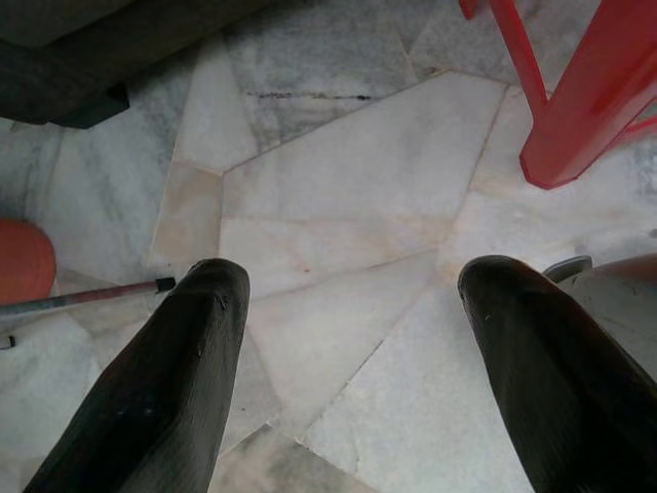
> Quick one: the surface at (119, 267) or the surface at (382, 312), which is farther out from the camera?
the surface at (119, 267)
> How far is the marble floor located at (339, 205) from me, looking through this camera?
approx. 679 millimetres
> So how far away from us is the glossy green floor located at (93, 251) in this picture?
not visible
> How far away from the viewer does the surface at (310, 129) sit?
approx. 702 millimetres
